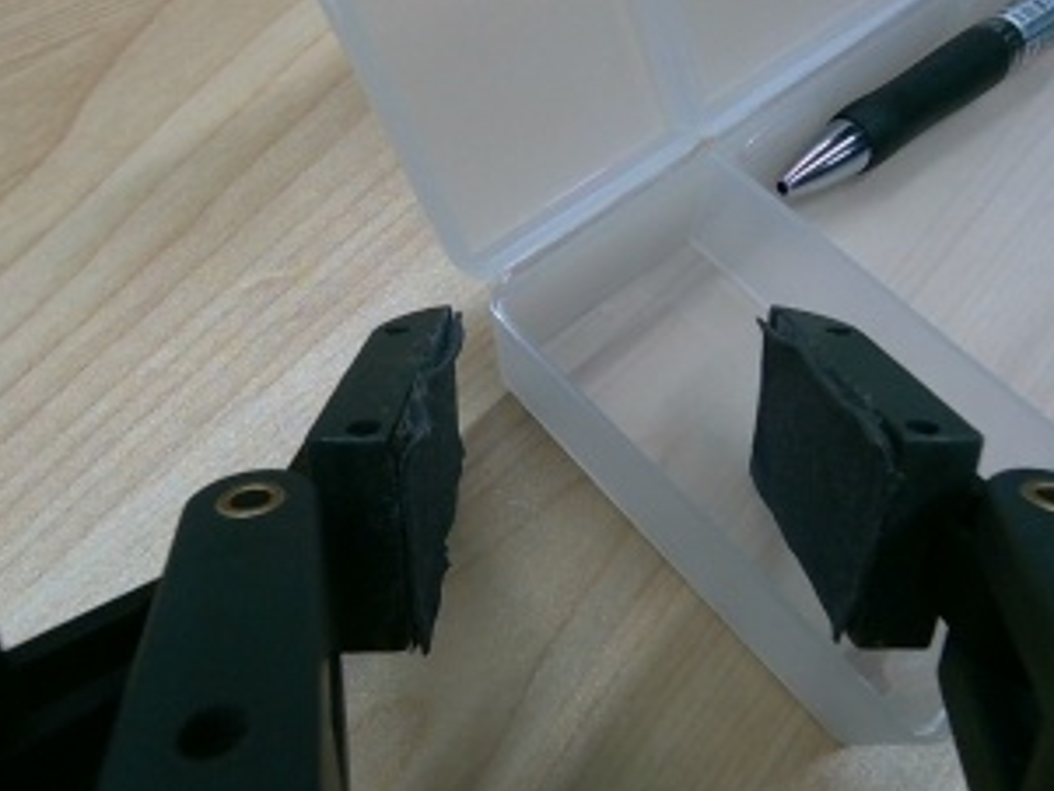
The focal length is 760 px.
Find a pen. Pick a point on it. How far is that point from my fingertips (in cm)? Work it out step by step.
Where the fingertips would meet: at (628, 405), depth: about 11.2 cm
Pen: at (954, 64), depth: about 13.3 cm
Forward = object depth - fingertip depth = 13.3 - 11.2 = 2.1 cm
Right of the fingertips: about 6.0 cm
Down from the fingertips: about -6.0 cm
Distance = sqrt(forward^2 + right^2 + down^2) = sqrt(2.1^2 + 6.0^2 + (-6.0)^2) = 8.7 cm
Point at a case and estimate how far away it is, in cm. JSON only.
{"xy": [660, 407], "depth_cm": 11.2}
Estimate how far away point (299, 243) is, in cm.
12.4
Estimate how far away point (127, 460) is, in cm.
10.6
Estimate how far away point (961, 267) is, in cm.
12.7
